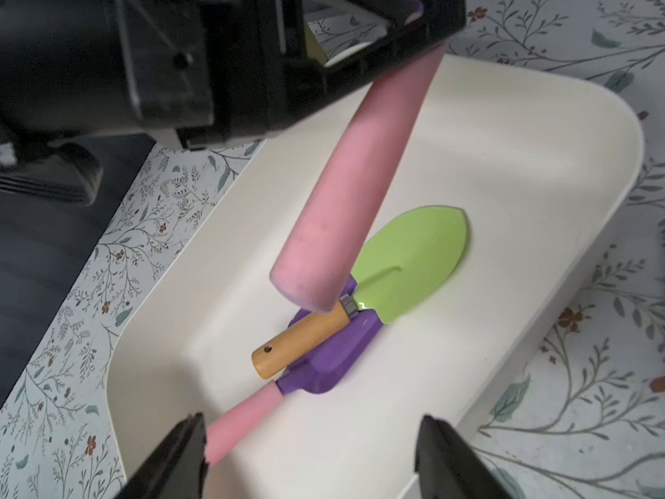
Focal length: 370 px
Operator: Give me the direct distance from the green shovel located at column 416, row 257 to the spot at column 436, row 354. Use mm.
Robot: Around 69 mm.
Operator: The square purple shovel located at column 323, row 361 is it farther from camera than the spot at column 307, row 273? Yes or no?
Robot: yes
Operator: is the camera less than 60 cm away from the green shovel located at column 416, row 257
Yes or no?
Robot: yes
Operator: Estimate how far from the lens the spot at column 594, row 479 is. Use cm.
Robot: 20.6 cm or so.
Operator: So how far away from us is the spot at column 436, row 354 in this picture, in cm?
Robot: It's 26.4 cm away.
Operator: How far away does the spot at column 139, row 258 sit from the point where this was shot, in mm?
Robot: 506 mm.
